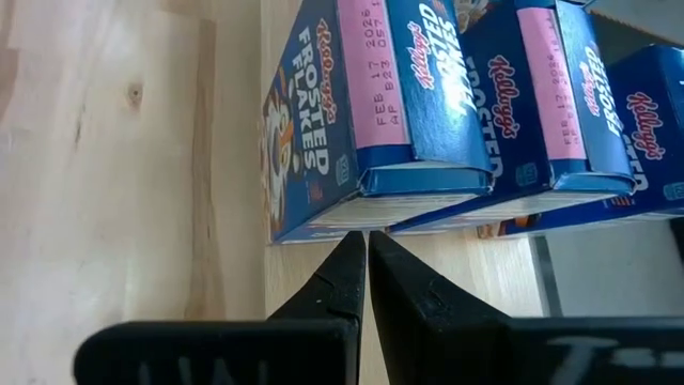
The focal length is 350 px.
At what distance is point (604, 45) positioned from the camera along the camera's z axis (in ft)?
6.872

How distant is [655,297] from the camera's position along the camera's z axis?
1.673m

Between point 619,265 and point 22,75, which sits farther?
point 619,265

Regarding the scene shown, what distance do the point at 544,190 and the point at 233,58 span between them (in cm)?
22.6

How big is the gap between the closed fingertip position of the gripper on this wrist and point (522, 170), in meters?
0.056

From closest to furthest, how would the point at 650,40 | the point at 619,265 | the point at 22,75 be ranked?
the point at 22,75
the point at 619,265
the point at 650,40

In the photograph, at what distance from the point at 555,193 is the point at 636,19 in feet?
10.449

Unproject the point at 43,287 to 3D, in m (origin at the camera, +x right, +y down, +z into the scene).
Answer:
(-0.155, 0.051, 0.181)

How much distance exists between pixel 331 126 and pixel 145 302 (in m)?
0.170

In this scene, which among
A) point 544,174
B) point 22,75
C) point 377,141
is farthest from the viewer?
point 22,75

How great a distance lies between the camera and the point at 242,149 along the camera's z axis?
0.787ft

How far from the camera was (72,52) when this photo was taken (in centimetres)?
21.4

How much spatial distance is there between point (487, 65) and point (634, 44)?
2.953 metres

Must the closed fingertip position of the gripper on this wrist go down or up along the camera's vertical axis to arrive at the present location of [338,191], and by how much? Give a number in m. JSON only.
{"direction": "up", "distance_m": 0.018}

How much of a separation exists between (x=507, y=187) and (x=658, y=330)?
0.288 ft

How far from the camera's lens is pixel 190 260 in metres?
0.210

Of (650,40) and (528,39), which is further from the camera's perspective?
(650,40)

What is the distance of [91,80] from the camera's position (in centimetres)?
21.5

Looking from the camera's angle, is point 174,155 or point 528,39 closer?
point 528,39

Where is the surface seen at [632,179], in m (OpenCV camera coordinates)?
(0.098, -0.004, 0.115)

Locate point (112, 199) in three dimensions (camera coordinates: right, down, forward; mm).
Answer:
(-133, 5, 203)

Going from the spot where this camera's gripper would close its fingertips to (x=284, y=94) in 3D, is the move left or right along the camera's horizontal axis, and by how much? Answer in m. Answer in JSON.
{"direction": "left", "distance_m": 0.032}

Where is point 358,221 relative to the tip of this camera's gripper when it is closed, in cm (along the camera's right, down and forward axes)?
(-0.4, -0.7, 1.6)

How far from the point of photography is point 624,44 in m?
2.197

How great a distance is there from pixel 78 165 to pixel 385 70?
20.1cm

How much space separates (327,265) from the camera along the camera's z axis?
0.261ft

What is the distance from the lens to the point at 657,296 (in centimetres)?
167.8
